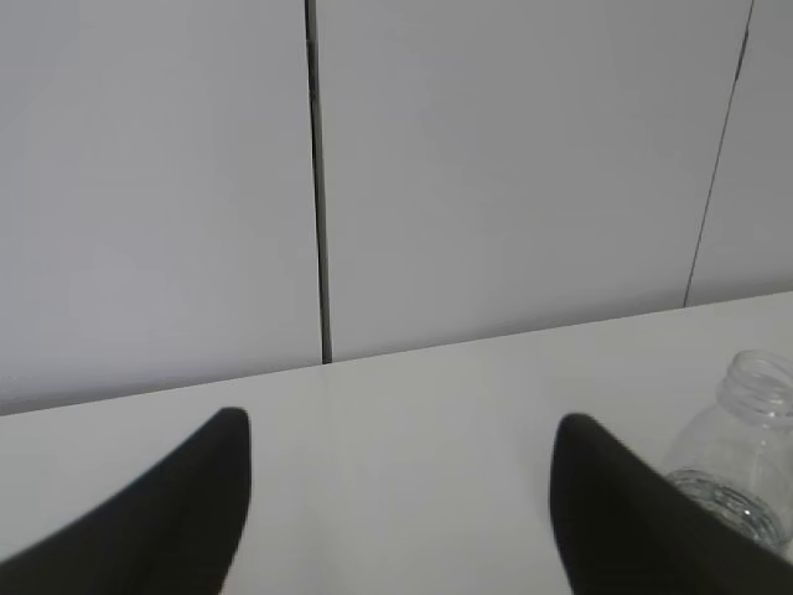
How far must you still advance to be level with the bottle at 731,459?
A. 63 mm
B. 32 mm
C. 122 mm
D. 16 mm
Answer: C
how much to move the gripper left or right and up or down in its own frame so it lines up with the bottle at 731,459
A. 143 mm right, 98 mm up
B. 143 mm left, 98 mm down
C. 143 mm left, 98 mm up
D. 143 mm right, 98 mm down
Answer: D
